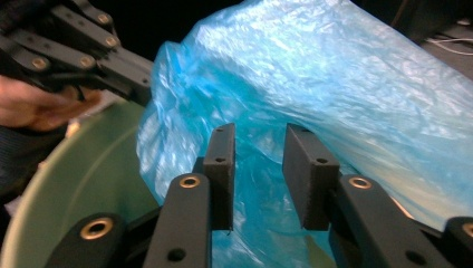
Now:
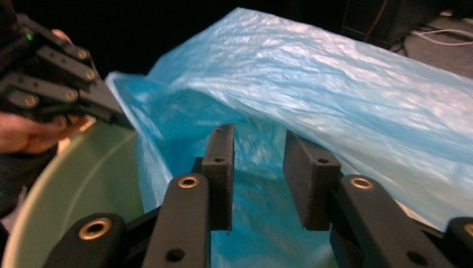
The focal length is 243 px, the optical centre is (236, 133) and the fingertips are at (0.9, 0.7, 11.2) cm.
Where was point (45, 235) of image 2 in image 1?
[45, 231]
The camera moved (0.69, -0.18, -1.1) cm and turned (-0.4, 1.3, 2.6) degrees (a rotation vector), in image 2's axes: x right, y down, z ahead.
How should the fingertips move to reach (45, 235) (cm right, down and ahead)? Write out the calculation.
In image 1: (45, 231)
Lens distortion: small
Without the rotation = (45, 231) rotated by (0.4, -1.3, -2.6) degrees = (41, 240)
Disparity in y = 240 - 235 = 5 px, too small to triangulate
Estimated depth ≈ 16.4 cm
Right of the camera = (x - centre x) * depth / focal length = (45 - 236) * 16.4 / 243 = -12.9 cm
Down from the camera = (y - centre y) * depth / focal length = (235 - 133) * 16.4 / 243 = 6.9 cm
Offset = (right, down, depth) - fingertips = (-12.9, 6.9, 16.4) - (0.9, 0.7, 11.2) = (-13.8, 6.2, 5.2) cm
Is that point where the fingertips would close? no
